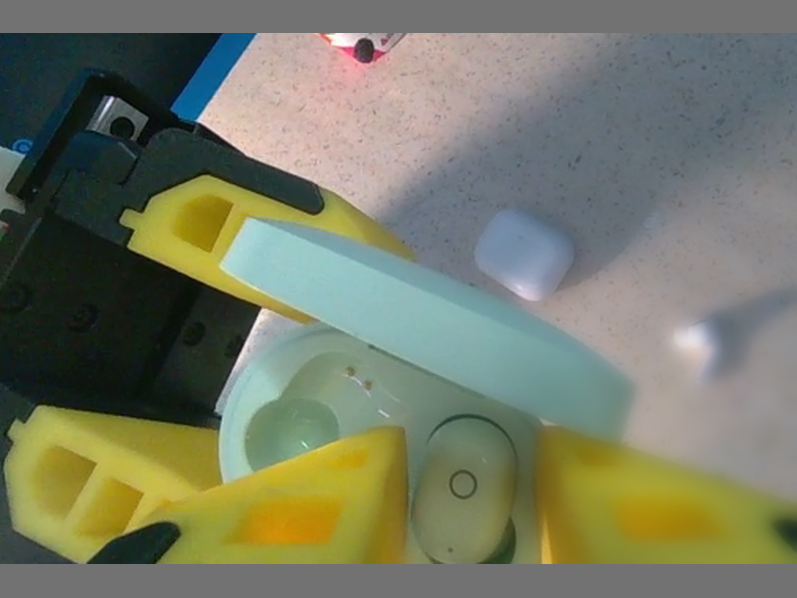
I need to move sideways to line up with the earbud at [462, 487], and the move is 0.1 centimetres left.
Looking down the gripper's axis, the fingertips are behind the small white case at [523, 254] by 25.0 centimetres.
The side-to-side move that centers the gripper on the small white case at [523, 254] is 3.4 centimetres right.
